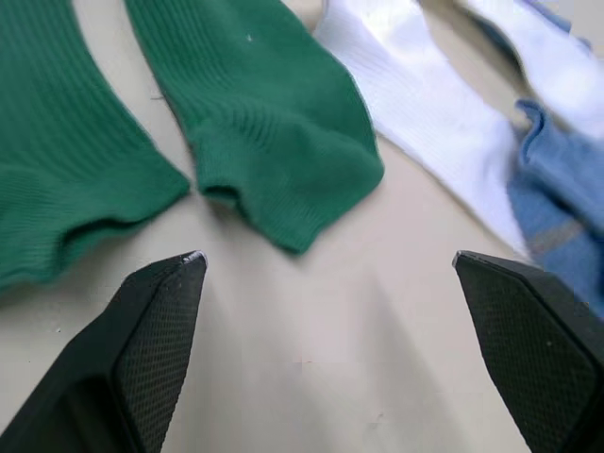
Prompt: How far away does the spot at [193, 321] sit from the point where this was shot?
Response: I'd say 9.3 cm.

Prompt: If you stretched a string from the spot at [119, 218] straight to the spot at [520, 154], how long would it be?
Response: Around 19.4 cm.

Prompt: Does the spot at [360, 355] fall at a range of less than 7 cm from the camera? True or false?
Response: false

